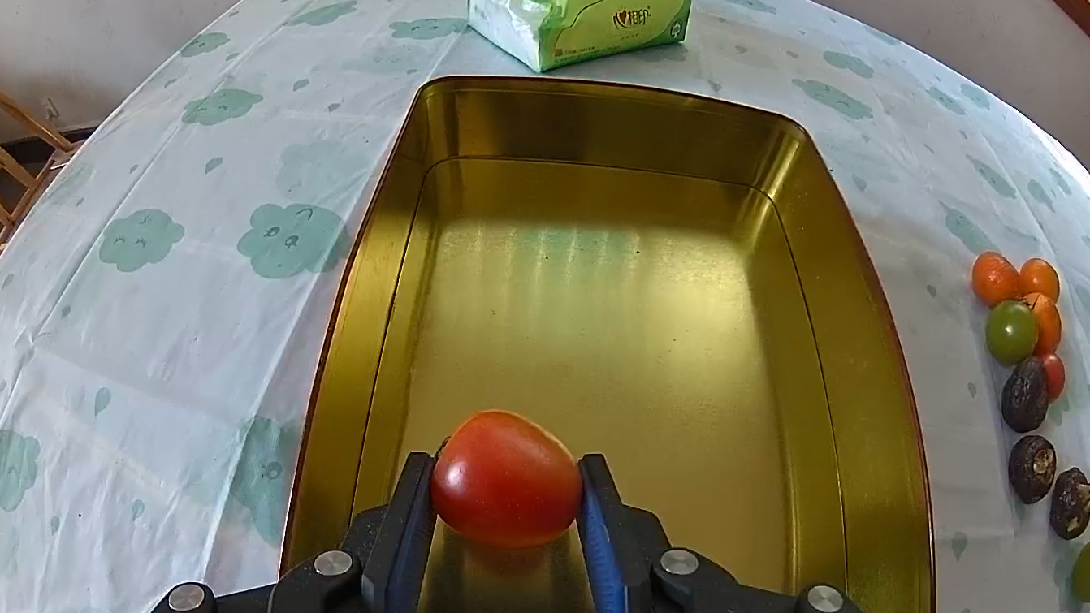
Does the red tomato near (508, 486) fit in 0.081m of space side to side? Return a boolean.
true
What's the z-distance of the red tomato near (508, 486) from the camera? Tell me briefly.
0.108m.
